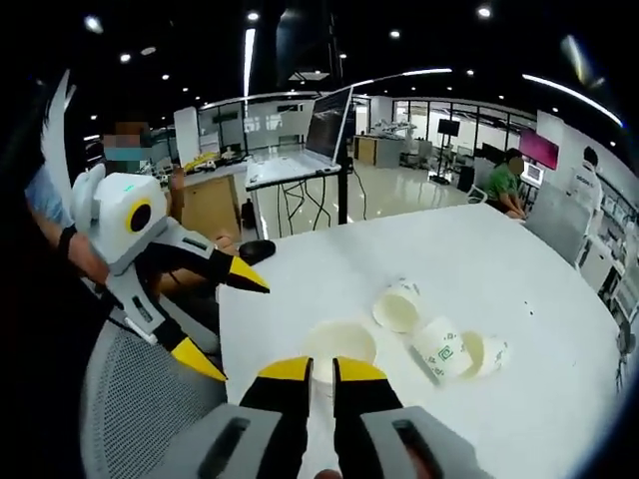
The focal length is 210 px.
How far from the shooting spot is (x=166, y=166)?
14.250 ft

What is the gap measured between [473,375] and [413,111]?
627.6cm

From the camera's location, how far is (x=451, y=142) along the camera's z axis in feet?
12.637

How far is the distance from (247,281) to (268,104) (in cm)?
652.4

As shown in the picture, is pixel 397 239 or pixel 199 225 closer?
pixel 397 239

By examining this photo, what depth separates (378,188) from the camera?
3.094 meters

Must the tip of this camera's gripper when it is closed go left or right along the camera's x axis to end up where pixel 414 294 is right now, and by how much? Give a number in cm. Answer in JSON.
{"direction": "right", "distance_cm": 13.0}

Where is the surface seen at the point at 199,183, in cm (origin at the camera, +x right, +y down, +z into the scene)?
(-96.7, -56.6, 139.5)

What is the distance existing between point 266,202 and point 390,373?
2.788 meters

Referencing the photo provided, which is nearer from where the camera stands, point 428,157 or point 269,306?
point 269,306

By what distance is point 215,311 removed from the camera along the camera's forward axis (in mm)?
365

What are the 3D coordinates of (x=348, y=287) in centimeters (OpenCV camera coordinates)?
(5.3, 6.3, 39.0)

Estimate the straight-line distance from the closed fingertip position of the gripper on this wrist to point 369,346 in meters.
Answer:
0.074

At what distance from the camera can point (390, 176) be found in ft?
12.423

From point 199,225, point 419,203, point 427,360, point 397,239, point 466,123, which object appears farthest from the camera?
point 466,123

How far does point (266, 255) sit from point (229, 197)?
4.636 ft

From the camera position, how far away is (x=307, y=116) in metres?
5.227

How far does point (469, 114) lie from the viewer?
316.8 centimetres

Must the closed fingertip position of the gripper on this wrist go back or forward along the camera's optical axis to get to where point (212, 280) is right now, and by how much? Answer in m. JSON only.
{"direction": "forward", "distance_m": 0.071}

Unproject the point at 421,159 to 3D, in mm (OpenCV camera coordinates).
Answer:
(2451, -2318, 4306)

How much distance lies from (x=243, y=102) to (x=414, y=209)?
555.7 centimetres

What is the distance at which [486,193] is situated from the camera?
1.561 metres

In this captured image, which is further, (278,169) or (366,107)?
(366,107)

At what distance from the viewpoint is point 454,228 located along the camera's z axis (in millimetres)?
591

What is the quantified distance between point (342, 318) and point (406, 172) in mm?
4643

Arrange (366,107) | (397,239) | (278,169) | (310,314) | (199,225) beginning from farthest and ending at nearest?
1. (366,107)
2. (199,225)
3. (278,169)
4. (397,239)
5. (310,314)

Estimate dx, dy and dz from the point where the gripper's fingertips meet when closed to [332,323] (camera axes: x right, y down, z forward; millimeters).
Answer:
(1, 16, 80)
